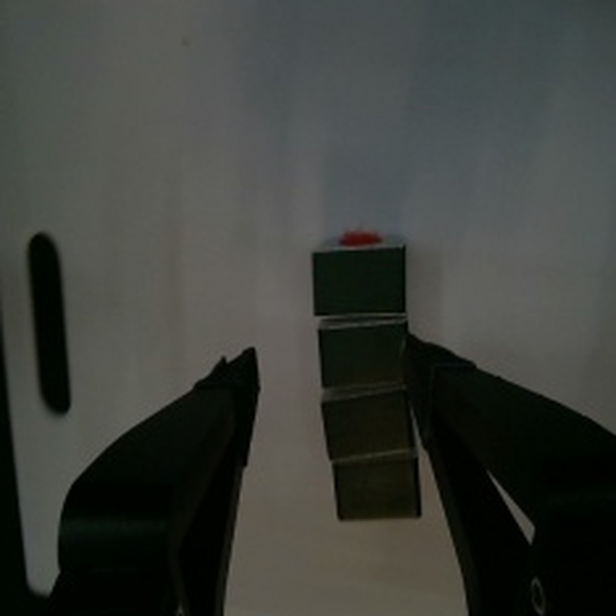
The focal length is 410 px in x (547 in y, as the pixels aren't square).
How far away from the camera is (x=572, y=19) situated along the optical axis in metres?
0.171

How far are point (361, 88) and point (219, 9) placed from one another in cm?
7.5

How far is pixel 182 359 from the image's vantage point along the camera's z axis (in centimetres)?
22.5

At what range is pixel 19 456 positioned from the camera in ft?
0.840

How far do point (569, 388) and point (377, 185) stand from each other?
11.5cm

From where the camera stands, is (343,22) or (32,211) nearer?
(343,22)

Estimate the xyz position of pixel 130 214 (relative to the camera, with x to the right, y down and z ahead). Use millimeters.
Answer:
(-95, -37, 221)

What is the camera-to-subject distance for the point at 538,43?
175 millimetres

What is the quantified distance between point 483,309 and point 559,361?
0.039 meters

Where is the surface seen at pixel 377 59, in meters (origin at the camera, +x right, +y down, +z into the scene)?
(0.032, -0.085, 0.187)

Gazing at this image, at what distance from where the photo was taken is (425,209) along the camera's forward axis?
0.628 feet

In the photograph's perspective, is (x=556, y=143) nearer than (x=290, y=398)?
Yes

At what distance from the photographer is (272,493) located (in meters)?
0.226

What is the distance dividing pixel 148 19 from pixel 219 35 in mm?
38

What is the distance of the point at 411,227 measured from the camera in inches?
7.63

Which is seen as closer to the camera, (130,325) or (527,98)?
(527,98)

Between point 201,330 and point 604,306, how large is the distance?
0.638 ft

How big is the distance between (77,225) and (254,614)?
195mm

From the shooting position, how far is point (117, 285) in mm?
227

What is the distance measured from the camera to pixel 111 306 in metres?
0.230

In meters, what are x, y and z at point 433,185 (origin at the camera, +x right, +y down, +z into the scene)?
(0.058, -0.042, 0.190)
